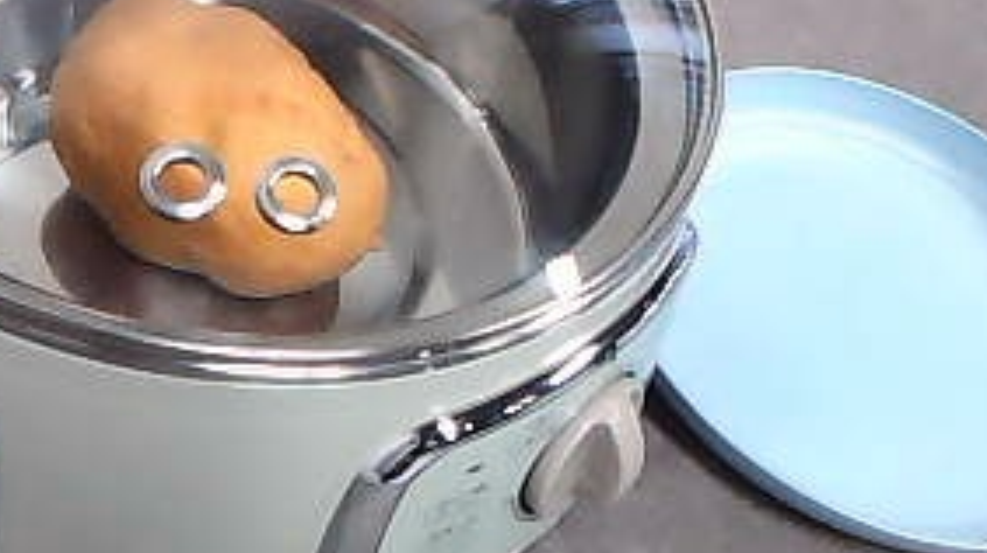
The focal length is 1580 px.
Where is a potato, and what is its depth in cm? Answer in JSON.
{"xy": [218, 141], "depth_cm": 38.4}
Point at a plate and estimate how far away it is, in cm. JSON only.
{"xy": [911, 316], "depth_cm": 54.7}
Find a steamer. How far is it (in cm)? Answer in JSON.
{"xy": [162, 484], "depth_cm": 31.5}
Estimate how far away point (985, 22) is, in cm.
69.6
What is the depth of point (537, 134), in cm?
46.7
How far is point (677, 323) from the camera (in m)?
0.513
